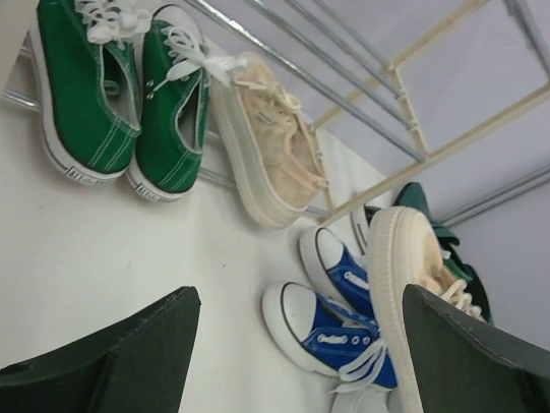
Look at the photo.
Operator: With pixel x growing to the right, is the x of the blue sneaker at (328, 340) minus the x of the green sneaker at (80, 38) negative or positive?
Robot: positive
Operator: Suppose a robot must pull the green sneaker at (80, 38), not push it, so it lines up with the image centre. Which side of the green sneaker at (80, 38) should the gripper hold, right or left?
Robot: right
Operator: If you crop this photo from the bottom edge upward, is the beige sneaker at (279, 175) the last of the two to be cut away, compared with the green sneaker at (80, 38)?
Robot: no
